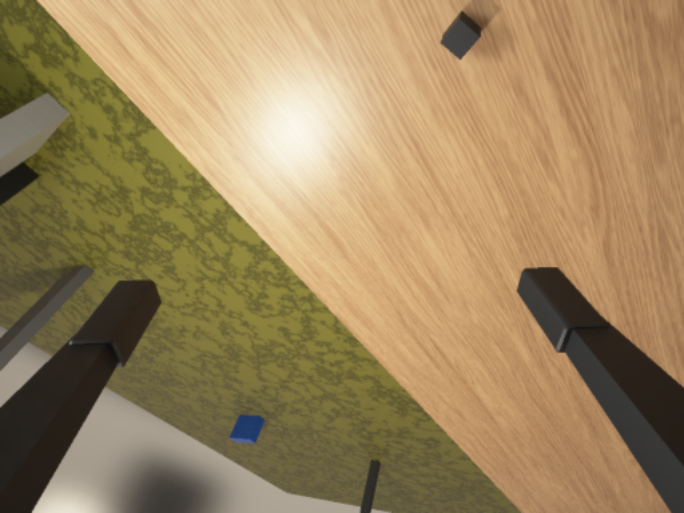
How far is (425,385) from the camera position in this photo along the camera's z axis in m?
0.758

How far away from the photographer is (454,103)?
354mm

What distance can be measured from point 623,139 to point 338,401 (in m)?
2.459

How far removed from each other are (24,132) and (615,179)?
5.111ft

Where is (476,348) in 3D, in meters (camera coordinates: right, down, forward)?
(0.216, 0.147, 0.620)

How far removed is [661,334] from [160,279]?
205.0 centimetres

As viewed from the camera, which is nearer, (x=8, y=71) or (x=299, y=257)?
(x=299, y=257)

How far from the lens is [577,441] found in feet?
2.458

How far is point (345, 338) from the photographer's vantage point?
1.929 m

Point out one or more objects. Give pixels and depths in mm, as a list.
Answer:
- block [461,35]: 295 mm

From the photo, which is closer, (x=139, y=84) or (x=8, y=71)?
(x=139, y=84)

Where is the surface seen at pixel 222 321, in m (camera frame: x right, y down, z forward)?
(-0.674, 0.365, 2.172)

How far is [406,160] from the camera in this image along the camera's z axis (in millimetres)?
410

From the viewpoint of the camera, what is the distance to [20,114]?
122.2cm

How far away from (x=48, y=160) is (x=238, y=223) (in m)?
0.829

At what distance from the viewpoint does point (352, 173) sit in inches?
17.38

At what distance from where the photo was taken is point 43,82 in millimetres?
1276

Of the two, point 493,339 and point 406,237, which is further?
point 493,339
